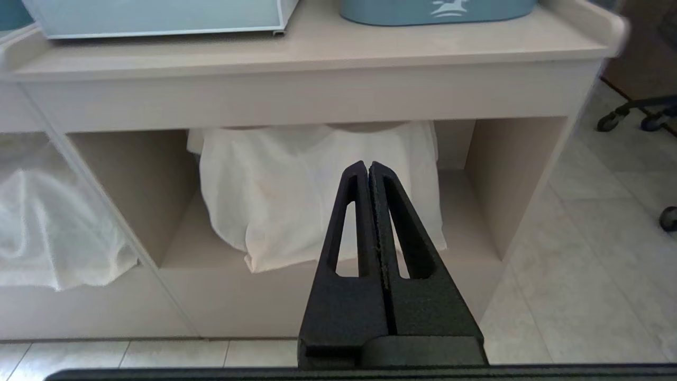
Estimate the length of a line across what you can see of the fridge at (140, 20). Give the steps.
Real size ≈ 38.0 cm
Endpoints: (34, 20), (288, 20)
Apparent size = 288 − 34 = 254 px
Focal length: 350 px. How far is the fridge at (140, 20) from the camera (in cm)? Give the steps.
Depth = focal length × real size ÷ apparent size = 350 × 38.0 ÷ 254 = 52.4 cm
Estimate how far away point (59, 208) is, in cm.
79.2
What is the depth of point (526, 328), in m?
1.093
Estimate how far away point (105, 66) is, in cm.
48.4
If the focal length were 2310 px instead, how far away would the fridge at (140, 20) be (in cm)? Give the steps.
Depth = focal length × real size ÷ apparent size = 2310 × 38.0 ÷ 254 = 345.6 cm
